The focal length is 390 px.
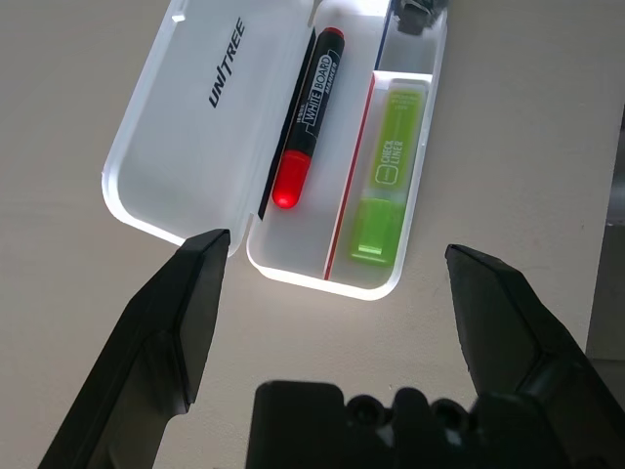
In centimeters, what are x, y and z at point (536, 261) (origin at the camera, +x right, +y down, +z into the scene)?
(11.7, 1.4, 20.1)

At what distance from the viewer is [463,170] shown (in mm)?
225

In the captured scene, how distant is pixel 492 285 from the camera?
0.094m

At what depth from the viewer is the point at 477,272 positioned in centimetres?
10.1

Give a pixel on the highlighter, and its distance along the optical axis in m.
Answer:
(386, 181), 0.218 m

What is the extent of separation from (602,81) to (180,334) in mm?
266

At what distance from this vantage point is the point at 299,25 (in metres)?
0.258

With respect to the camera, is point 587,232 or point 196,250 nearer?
point 196,250

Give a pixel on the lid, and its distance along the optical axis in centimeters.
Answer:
[194,118], 19.1 centimeters

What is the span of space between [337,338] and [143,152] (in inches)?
5.27

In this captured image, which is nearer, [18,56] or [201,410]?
[201,410]

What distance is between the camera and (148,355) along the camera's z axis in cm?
7.6

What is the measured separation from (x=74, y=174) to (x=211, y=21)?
16.9 centimetres

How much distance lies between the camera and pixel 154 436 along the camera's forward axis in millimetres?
79

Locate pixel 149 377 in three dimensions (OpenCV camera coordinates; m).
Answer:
(-0.032, 0.028, 0.076)

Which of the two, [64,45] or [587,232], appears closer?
[587,232]

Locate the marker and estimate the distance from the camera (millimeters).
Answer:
(313, 107), 240 millimeters

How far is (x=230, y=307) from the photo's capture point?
23.0 centimetres

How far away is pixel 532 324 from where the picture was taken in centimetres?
8.0

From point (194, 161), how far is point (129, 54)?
189 millimetres
